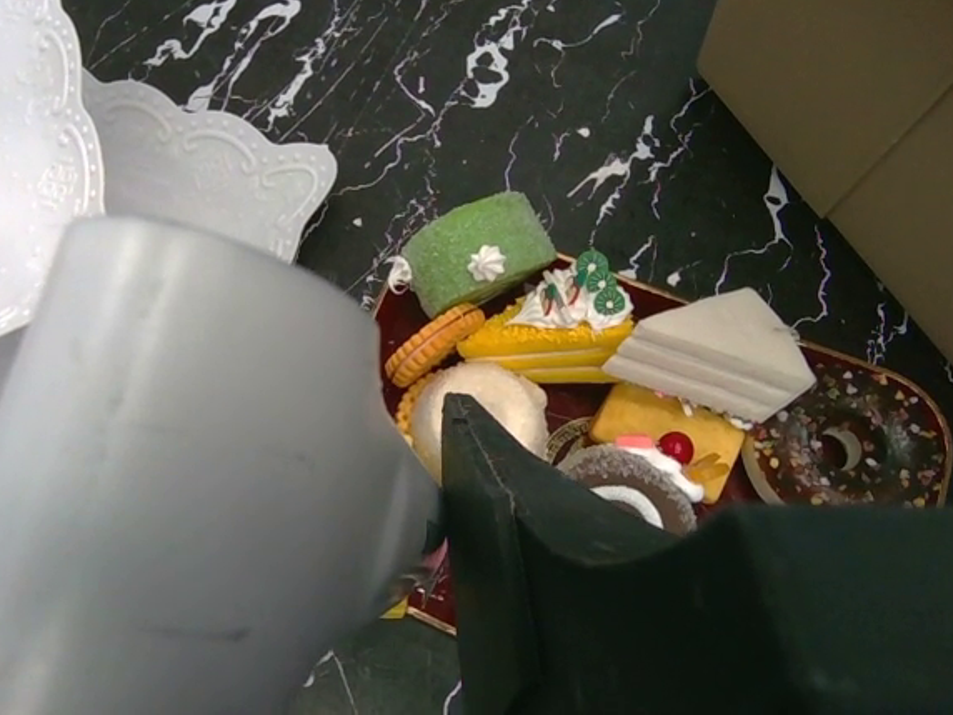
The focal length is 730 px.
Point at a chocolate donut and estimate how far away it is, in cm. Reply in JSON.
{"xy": [852, 449], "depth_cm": 28.1}
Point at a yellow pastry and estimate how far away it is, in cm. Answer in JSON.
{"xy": [635, 414], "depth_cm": 29.6}
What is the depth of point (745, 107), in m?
0.345
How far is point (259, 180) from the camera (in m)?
0.361
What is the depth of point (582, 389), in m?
0.326
